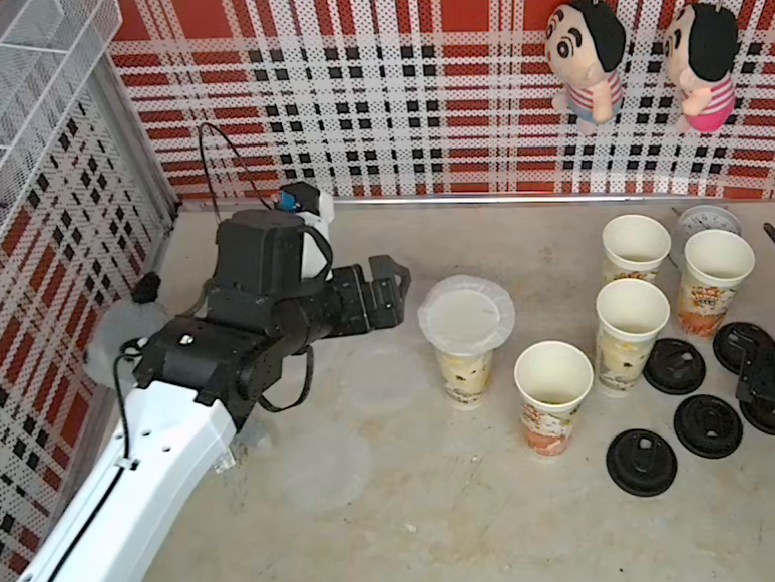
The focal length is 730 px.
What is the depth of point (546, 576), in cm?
85.8
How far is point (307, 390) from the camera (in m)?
0.66
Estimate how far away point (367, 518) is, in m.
0.90
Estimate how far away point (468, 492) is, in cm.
91.9
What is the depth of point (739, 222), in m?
1.14
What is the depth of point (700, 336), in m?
1.03
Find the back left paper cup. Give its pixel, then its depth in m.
(633, 243), 0.990 m
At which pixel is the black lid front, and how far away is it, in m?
(643, 463), 0.924 m
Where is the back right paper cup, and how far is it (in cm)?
(717, 260), 97.8 cm
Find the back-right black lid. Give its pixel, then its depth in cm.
(740, 348), 102.9 cm
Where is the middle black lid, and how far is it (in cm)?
(707, 427), 95.4 cm
